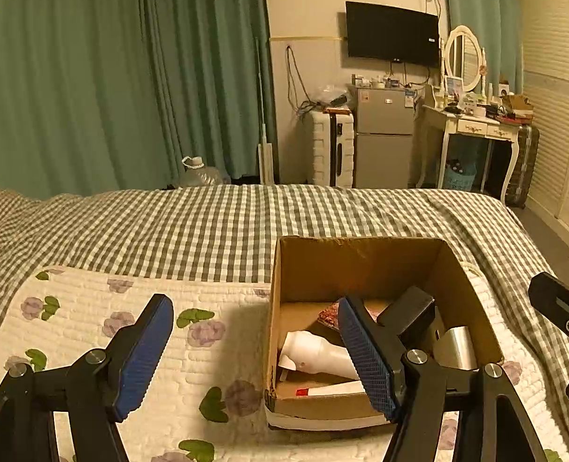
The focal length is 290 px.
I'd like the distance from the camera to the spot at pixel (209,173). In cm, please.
167.1 centimetres.
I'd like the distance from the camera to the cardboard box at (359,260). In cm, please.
34.5 centimetres.
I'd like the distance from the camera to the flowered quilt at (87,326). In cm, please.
32.2 centimetres.
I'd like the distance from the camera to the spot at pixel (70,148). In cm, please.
109.1 centimetres.
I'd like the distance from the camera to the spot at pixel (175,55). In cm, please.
184.3 centimetres.
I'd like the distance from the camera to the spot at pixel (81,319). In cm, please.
32.7 centimetres.
